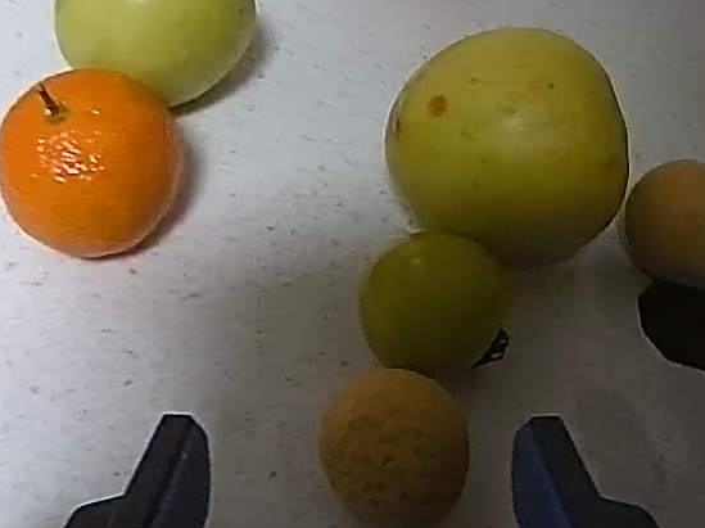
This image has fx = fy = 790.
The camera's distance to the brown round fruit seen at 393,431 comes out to thirteen centimetres.
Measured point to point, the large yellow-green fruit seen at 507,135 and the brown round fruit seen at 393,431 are six centimetres apart.
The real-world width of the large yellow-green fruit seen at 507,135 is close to five centimetres.
